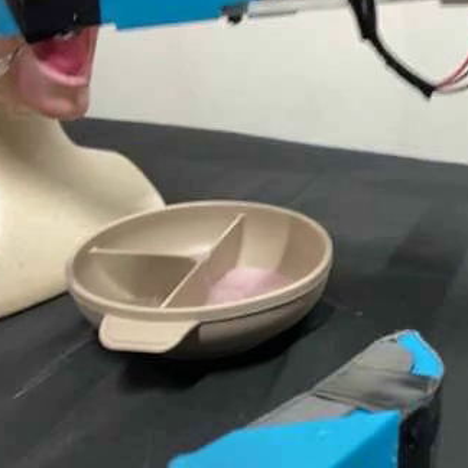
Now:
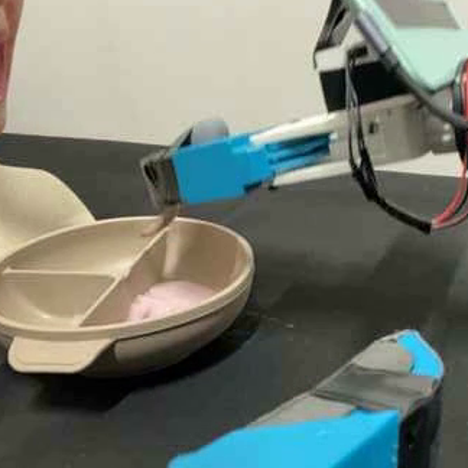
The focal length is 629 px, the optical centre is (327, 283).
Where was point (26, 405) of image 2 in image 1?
[114, 382]
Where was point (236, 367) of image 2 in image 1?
[311, 355]
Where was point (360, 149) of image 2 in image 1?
moved
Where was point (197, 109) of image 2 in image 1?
[263, 96]
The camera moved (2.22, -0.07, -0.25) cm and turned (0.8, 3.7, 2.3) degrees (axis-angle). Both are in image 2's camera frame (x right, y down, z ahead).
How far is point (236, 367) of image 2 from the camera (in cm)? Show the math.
Match in image 1: (311, 355)
Lens distortion: small
Corrected for the turn = (311, 355) rotated by (-0.8, -3.7, -2.3) degrees = (273, 366)
Parallax in x = 273 - 236 = 37 px
Pixels from centre = 273 - 327 = -54 px
Depth = (focal length * move right - pixels from centre * move ahead) / parallax = (629 * 2.22 - (-54) * (-0.25)) / 37 = (1396.38 - 13.5) / 37 = 1382.88 / 37 = 37.4 cm
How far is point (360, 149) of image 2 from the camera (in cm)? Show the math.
Match in image 1: it moved, so can't triangulate
Depth ~ 32.6 cm
